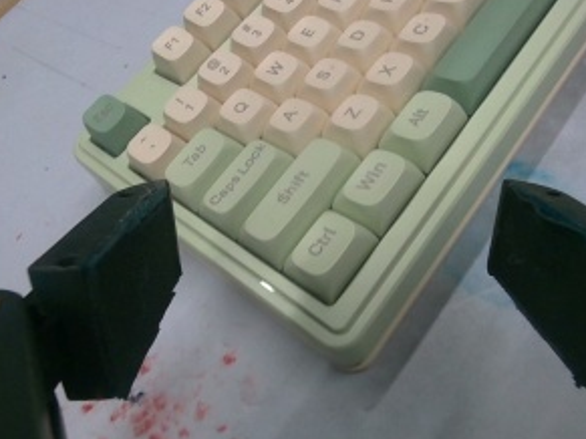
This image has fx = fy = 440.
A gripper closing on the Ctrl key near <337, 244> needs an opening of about 0.017 m.
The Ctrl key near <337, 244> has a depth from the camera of 0.116 m.
